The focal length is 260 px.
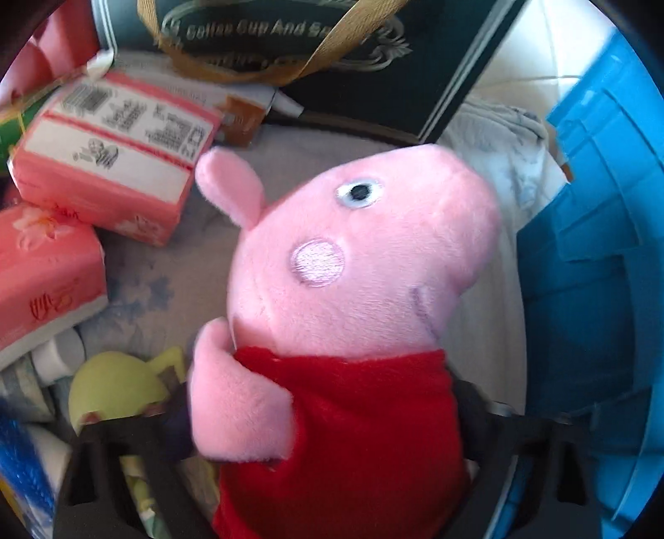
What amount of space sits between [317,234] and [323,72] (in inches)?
5.21

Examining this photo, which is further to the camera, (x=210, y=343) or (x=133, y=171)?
(x=133, y=171)

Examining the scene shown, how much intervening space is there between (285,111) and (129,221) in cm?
12.8

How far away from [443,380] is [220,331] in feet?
0.227

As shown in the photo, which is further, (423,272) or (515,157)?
(515,157)

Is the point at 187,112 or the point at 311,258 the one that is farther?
the point at 187,112

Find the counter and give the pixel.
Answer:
(166, 282)

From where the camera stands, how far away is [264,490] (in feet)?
0.144

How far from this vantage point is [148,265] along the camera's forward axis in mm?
131

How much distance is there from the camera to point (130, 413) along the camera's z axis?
0.074 m

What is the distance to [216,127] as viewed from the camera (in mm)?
125

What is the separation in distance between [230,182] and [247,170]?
0.011m

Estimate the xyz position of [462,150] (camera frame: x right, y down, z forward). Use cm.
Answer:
(13.4, -13.0, 20.1)

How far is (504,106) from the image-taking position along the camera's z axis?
0.245 meters

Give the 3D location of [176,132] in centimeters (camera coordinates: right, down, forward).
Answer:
(-8.2, -8.2, 10.4)

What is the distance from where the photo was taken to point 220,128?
5.37 inches

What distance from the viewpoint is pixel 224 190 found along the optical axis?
0.075 metres

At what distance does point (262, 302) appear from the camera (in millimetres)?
70

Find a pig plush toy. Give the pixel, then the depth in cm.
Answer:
(357,265), 6.7 cm
